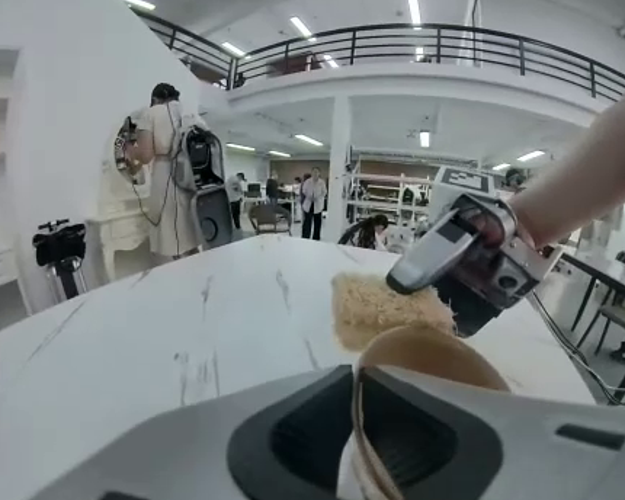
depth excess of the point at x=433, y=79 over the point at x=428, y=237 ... 2.18 meters
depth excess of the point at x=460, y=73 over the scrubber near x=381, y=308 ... 1.94 meters
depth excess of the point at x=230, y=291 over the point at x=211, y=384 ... 0.17 meters
